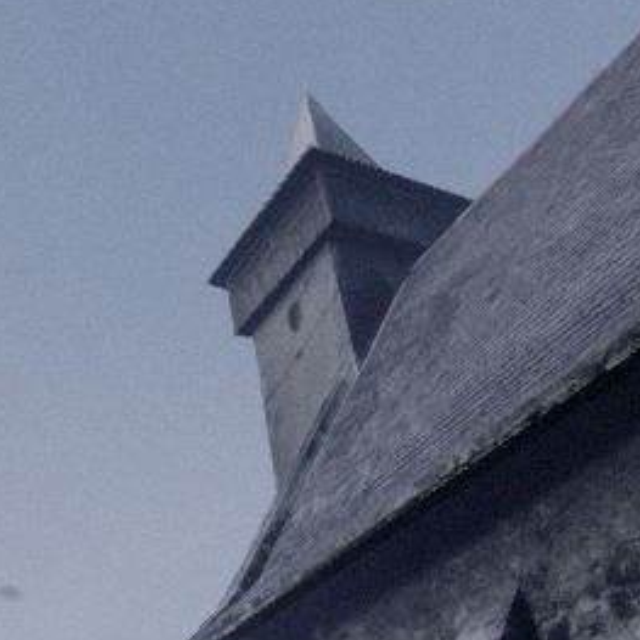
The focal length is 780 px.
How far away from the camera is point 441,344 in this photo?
31.6 ft

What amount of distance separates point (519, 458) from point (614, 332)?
4.90ft

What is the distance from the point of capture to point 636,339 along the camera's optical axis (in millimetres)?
5016

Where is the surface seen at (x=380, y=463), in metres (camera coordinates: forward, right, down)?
(8.74, 0.67, 1.52)

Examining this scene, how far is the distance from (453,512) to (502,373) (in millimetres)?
1307

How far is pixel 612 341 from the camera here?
513 cm

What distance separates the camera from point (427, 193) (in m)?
16.2

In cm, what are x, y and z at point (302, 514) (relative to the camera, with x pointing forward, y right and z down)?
(1024, -21, 241)

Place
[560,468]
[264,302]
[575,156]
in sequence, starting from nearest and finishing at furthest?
[560,468], [575,156], [264,302]

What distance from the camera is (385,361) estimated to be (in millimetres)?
11714

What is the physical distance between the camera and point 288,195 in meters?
15.5

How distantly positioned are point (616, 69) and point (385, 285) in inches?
224

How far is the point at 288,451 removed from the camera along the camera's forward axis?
14.4 metres

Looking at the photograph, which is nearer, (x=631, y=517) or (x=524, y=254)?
(x=631, y=517)

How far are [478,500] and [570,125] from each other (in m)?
6.47

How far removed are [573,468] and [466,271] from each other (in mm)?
5284

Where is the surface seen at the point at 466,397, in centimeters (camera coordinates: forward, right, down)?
(768, 143, 72)

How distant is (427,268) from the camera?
13512 mm

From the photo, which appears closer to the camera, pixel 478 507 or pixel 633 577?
pixel 633 577

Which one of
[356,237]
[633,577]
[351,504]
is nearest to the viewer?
[633,577]

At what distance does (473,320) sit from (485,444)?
3.32 meters

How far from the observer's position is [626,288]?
605 centimetres

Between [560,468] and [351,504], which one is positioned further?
[351,504]
